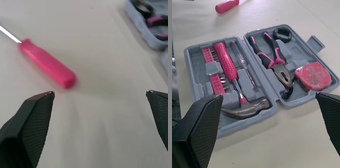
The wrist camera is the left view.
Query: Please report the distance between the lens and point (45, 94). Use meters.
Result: Approx. 0.089 m.
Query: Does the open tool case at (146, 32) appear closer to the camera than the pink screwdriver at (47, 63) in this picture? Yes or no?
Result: No.
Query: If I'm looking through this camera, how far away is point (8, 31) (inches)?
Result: Approx. 7.8 in.
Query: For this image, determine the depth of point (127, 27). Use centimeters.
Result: Approx. 24.2 cm.
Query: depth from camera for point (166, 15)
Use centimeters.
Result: Approx. 25.1 cm.
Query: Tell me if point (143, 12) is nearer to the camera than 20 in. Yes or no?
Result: Yes.
